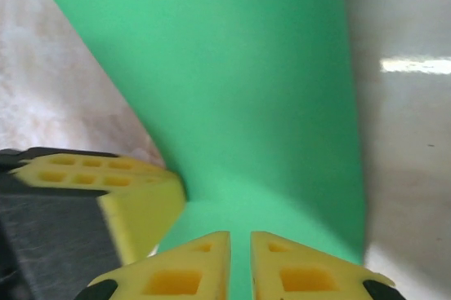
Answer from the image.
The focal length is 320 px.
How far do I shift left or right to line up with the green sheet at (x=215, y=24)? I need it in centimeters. left 0.9 cm
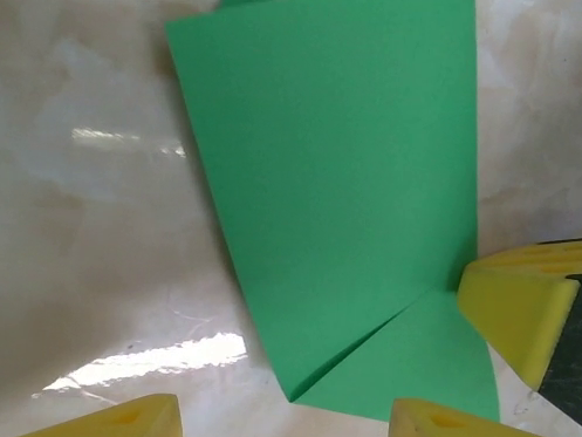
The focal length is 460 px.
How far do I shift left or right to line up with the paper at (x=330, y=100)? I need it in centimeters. right 1.1 cm
